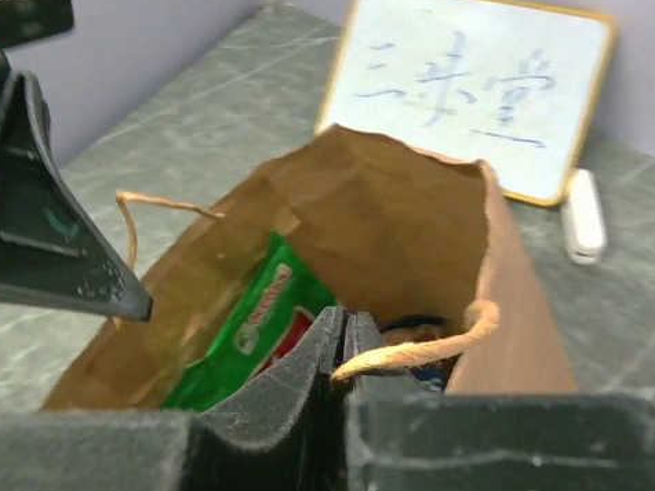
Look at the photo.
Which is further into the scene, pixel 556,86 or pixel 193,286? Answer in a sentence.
Pixel 556,86 lies farther out.

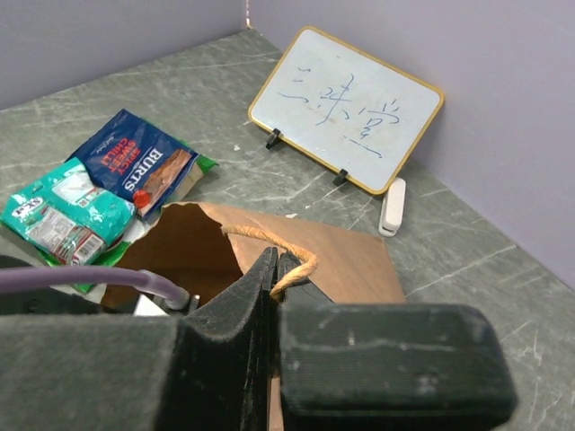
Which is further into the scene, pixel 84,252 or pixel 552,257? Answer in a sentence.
Pixel 552,257 lies farther out.

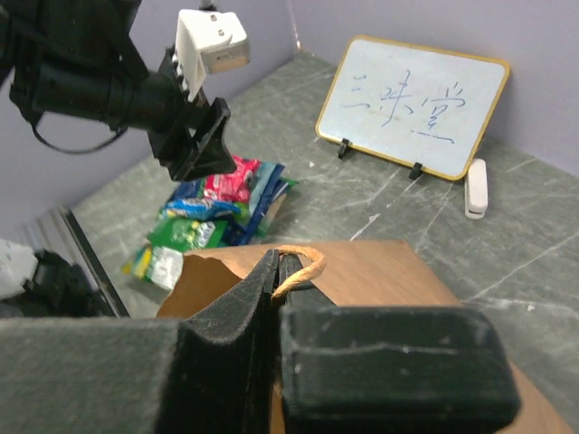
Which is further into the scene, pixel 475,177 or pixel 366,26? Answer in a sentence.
Pixel 366,26 lies farther out.

